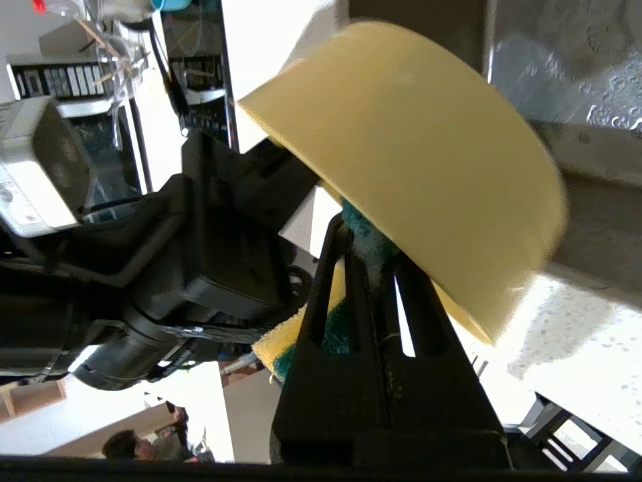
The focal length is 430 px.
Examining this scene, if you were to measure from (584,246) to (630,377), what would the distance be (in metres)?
0.100

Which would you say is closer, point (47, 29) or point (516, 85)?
point (516, 85)

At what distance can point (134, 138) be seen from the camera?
50.65 inches

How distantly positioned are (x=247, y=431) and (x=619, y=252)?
1.593m

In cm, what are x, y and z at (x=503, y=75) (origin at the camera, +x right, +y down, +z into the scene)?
(21.7, -19.7, 50.7)

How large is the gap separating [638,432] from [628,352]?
55 millimetres

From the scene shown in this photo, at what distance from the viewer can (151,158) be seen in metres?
1.314

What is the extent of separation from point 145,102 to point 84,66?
0.580 feet

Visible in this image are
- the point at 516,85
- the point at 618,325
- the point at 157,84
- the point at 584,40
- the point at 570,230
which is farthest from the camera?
the point at 157,84

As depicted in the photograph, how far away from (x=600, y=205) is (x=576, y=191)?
4.0 centimetres

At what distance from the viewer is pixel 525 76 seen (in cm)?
48.3

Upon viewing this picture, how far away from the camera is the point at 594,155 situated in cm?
44.0

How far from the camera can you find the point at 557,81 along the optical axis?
1.495 ft

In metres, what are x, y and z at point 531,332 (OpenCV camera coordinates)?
(0.157, 0.068, 0.318)

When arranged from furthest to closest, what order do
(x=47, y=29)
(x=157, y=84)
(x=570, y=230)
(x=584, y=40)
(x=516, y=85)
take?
1. (x=47, y=29)
2. (x=157, y=84)
3. (x=516, y=85)
4. (x=584, y=40)
5. (x=570, y=230)

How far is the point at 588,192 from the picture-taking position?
1.366ft

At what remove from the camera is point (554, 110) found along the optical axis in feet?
1.527

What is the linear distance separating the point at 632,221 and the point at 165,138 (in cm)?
103.7

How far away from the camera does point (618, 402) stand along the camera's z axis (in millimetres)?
274

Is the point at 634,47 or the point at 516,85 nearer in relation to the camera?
the point at 634,47

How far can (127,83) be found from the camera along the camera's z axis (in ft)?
3.609

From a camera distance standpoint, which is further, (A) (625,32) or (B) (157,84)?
(B) (157,84)

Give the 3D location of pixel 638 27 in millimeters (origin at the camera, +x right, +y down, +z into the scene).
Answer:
(287, -193, 383)
